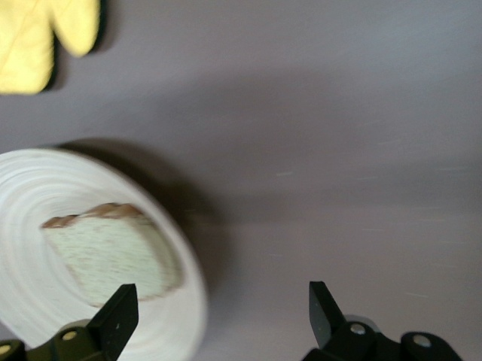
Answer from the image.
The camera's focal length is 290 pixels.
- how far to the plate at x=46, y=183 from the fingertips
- 240 mm in a straight line.
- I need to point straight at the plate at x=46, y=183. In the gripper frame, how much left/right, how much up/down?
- The gripper should go 190 mm left and 42 mm up.
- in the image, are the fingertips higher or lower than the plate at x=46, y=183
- The fingertips are lower in the image.
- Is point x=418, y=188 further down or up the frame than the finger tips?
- Point x=418, y=188 is further up in the frame.
